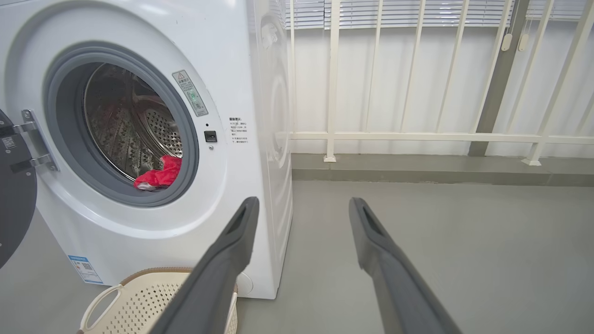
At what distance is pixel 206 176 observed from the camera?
460 millimetres

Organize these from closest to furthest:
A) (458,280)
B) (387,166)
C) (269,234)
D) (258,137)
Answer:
(258,137) < (269,234) < (458,280) < (387,166)

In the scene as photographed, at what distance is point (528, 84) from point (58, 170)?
5.992 feet

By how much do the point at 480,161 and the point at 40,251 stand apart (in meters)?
1.986

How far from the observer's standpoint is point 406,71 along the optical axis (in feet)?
3.680

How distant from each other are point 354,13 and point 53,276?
1.491m

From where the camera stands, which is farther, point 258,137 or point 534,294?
point 534,294

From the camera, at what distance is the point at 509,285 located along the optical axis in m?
0.591

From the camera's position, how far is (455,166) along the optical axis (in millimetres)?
1146

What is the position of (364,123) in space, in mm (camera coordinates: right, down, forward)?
(384, -233, 1245)

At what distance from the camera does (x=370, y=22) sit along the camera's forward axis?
102.0 cm

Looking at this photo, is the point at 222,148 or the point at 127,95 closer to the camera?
the point at 222,148

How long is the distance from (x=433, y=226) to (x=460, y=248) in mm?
116

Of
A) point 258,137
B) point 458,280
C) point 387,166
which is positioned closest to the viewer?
point 258,137

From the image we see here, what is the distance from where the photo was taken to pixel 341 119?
1.242 metres

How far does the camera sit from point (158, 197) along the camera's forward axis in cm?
49.0

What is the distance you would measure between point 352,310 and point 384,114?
0.974 metres

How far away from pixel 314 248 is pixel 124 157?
2.063 ft

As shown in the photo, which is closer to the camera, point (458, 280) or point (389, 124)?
point (458, 280)

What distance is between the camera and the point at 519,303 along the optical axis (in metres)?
0.542

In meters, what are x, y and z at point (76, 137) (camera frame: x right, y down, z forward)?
(-0.483, -0.065, 0.490)

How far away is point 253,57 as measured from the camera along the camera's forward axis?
14.15 inches

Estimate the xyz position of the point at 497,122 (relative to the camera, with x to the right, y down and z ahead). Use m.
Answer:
(1.126, -0.242, 1.224)
